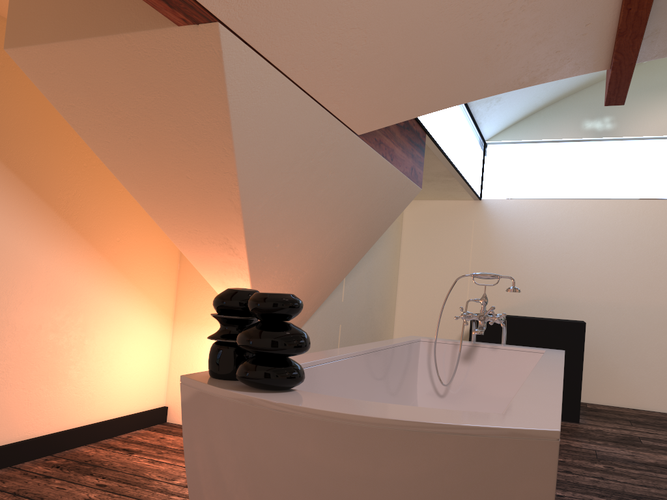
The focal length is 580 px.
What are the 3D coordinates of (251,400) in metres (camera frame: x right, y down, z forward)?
(-0.16, 0.25, 1.12)

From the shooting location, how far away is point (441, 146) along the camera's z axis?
14.0 ft

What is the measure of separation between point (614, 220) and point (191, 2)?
4.97m

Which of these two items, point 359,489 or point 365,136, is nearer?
point 359,489

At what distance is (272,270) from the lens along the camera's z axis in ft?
9.43

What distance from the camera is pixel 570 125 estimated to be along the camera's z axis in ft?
18.5

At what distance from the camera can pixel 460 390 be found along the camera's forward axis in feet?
9.61

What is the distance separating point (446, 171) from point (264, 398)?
3.89m

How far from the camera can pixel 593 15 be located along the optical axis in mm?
2307

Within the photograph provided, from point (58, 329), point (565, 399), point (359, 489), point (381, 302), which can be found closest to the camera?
point (359, 489)

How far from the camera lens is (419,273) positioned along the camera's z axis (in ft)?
19.9

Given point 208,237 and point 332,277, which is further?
point 332,277

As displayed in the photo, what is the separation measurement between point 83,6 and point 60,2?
0.10 metres

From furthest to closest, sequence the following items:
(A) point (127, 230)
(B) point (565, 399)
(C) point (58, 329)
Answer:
(B) point (565, 399)
(A) point (127, 230)
(C) point (58, 329)

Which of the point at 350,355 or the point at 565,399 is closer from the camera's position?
the point at 350,355

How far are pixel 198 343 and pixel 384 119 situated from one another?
1.80 m

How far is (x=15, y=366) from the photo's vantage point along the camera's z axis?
2.56 metres

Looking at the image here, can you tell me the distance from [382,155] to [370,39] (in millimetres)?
997

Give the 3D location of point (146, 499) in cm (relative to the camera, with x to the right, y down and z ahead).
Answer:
(-74, 90, 229)

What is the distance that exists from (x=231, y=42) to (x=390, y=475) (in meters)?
1.23

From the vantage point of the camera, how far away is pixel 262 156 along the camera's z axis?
6.90ft

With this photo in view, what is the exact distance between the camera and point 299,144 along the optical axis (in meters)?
2.23

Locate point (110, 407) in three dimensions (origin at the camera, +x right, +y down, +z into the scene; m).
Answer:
(-1.21, 0.73, 3.12)
